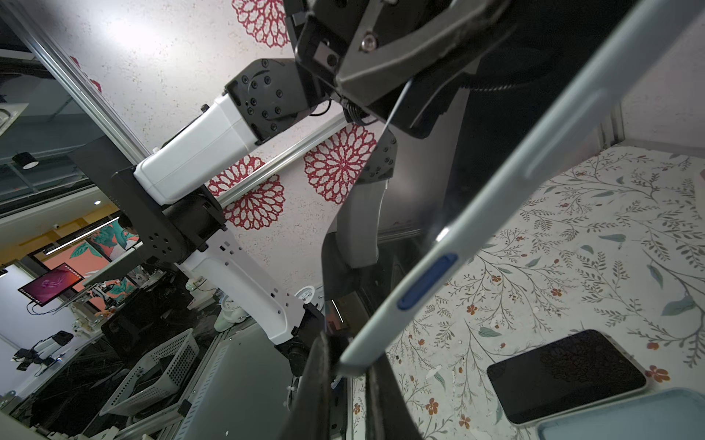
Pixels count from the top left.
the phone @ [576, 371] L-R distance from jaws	27.3 centimetres right
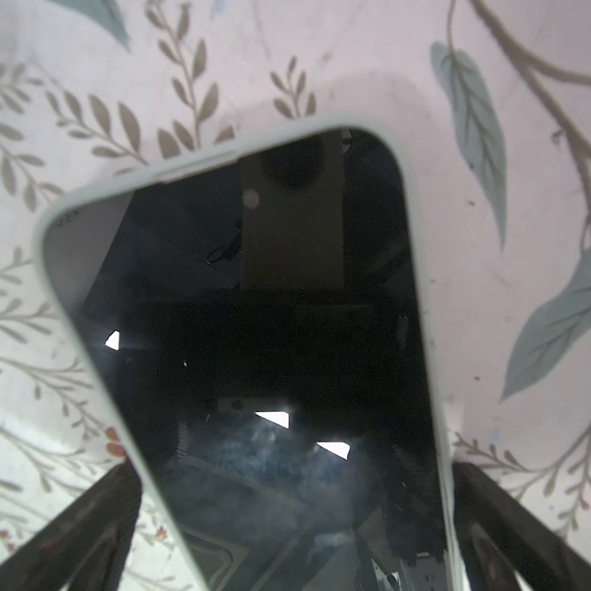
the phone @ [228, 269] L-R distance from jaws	1.6 centimetres left
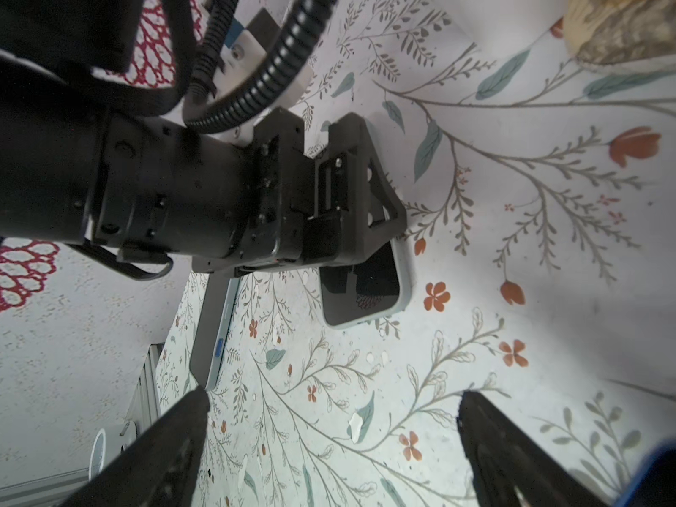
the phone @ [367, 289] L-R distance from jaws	2.1 centimetres right
